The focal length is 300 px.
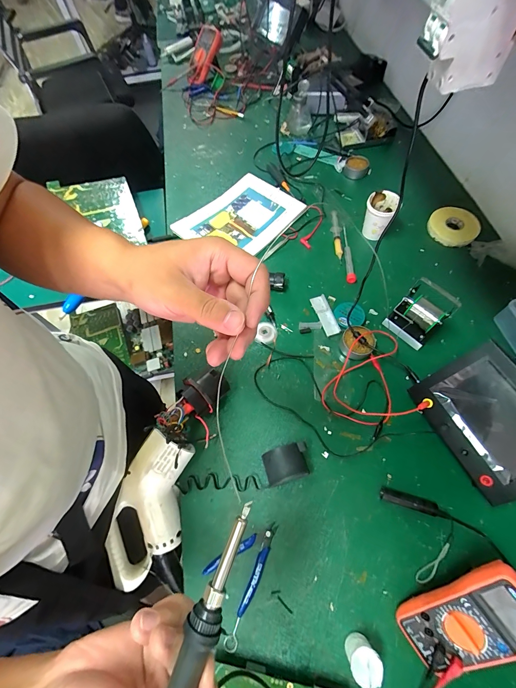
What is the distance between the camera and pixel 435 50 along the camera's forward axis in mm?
269

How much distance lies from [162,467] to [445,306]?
0.570 metres

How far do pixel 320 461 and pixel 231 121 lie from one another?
1160 millimetres

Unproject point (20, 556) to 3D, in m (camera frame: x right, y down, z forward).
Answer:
(-0.224, 0.200, 0.282)

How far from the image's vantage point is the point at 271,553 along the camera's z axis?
470mm

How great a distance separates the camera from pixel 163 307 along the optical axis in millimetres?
223

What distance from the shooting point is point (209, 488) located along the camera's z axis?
0.512 m

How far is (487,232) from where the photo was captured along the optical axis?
741 millimetres

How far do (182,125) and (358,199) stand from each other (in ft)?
2.266

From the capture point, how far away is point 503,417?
44.2 cm

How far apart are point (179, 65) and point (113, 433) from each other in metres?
1.608

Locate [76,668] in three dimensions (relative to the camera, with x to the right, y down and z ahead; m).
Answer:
(-0.119, 0.213, 0.197)

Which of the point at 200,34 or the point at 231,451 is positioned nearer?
the point at 231,451

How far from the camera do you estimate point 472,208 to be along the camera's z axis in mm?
779

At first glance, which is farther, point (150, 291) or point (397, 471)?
point (397, 471)

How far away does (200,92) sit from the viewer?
1165 mm

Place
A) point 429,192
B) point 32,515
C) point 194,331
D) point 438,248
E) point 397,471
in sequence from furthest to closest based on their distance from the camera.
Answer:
1. point 429,192
2. point 438,248
3. point 194,331
4. point 397,471
5. point 32,515

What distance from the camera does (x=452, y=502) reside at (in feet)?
1.606

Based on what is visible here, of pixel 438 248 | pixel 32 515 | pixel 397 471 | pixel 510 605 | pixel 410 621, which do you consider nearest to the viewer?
pixel 32 515

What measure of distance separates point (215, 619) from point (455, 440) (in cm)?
45.7

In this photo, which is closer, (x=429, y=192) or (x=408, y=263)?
(x=408, y=263)

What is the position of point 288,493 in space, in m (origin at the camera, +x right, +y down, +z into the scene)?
(0.050, 0.252, 0.503)

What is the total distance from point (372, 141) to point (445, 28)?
82.0 cm
